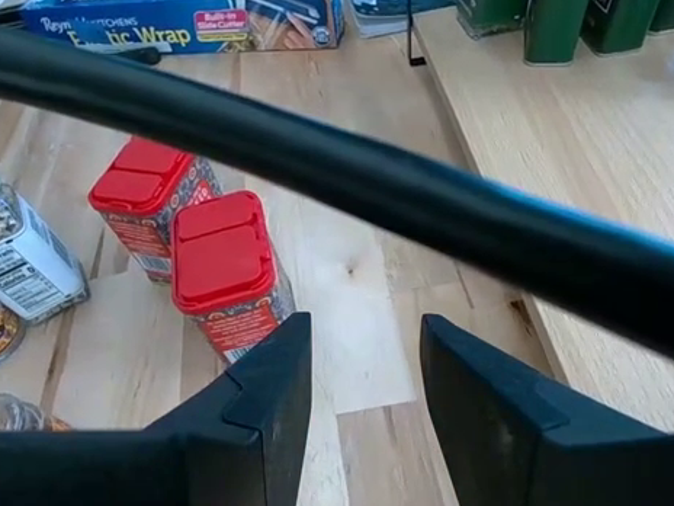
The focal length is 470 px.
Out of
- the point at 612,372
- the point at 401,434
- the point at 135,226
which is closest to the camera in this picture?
the point at 612,372

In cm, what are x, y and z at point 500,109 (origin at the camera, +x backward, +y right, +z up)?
(-31.4, 10.8, 9.5)

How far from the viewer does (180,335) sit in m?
0.290

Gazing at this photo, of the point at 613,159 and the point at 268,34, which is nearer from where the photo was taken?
the point at 613,159

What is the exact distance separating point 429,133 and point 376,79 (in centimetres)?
8.9

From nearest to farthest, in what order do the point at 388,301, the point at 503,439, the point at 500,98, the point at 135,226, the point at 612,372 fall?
1. the point at 503,439
2. the point at 612,372
3. the point at 135,226
4. the point at 388,301
5. the point at 500,98

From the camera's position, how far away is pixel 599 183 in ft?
0.873

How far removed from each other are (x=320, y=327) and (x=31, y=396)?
18.0 cm

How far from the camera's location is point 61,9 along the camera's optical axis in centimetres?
48.2

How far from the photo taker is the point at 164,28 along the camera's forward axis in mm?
478

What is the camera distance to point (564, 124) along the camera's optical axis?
0.980ft

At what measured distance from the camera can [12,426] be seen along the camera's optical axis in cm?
20.9

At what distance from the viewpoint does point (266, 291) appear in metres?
0.211

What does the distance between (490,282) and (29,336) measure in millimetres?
298

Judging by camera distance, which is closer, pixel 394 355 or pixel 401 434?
pixel 401 434

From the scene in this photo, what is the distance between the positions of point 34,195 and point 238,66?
0.741 feet

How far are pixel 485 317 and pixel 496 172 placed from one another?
8.6 centimetres

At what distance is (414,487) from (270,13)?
16.51 inches

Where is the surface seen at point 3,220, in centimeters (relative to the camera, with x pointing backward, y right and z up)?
(-25.2, -18.4, 1.8)

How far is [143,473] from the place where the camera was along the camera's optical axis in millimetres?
35

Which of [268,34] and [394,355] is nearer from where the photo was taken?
[394,355]

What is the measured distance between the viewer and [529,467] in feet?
0.199

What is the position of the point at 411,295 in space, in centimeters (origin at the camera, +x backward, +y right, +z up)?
(-28.7, 4.5, -2.6)
